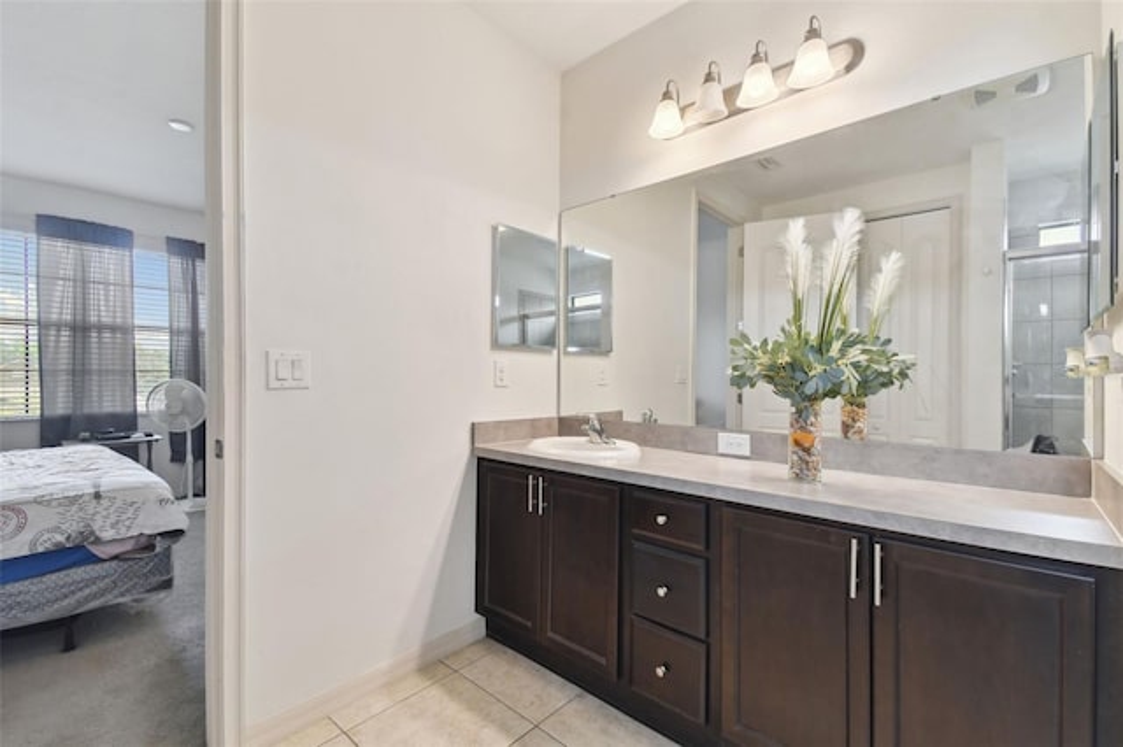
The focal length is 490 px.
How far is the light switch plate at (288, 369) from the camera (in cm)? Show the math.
Edge pixels: (266, 369), (310, 369)
Real size ≈ 14.3 cm
Size in the image = 310 − 266 = 44 px
Depth = focal length × real size ÷ size in the image = 490 × 14.3 ÷ 44 = 159.2 cm
